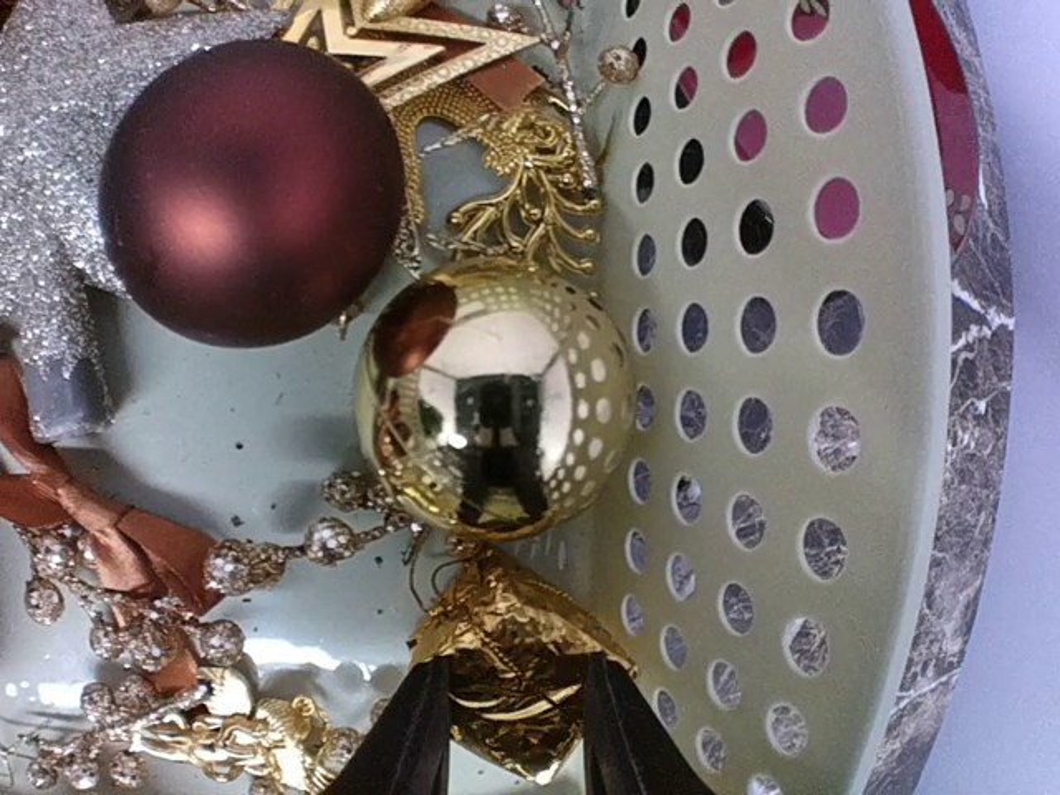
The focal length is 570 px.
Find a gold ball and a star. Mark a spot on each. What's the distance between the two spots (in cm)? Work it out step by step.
Gold ball: pixel (494, 385), depth ≈ 8.4 cm
Star: pixel (75, 67), depth ≈ 7.4 cm
Gap in the image plane ≈ 10.4 cm
Depth gap = 8.4 − 7.4 = 1.0 cm
Total distance = √(gap in the image plane² + depth gap²) = √(10.4² + 1.0²) = 10.4 cm
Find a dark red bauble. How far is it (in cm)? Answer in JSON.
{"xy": [252, 194], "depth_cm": 6.4}
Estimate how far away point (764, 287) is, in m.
0.076
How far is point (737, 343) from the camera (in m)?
0.082
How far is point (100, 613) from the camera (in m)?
0.094
